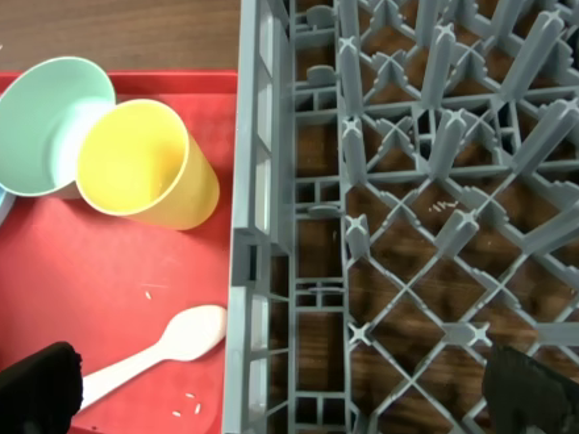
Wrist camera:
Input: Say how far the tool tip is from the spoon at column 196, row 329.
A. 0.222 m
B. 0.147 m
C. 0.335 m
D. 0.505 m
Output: A.
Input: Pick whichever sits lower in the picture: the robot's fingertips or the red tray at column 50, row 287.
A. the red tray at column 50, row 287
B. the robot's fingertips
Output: B.
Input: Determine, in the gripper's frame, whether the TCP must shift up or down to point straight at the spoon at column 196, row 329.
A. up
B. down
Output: B.
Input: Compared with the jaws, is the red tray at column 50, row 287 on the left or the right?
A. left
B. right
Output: A.
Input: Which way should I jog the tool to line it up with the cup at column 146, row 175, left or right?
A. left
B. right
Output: A.
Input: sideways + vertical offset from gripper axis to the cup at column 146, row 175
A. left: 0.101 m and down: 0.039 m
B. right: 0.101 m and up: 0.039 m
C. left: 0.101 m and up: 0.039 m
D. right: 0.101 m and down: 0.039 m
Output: A.
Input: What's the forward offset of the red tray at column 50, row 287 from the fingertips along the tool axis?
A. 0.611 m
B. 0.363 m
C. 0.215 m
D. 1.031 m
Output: C.
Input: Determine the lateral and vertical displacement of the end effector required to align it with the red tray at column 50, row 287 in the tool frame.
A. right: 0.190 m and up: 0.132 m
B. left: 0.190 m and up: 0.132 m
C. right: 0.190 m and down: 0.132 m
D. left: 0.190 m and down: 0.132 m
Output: D.
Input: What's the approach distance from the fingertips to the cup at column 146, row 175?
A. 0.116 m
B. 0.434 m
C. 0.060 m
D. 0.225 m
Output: D.
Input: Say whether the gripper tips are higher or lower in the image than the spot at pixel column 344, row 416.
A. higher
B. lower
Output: A.
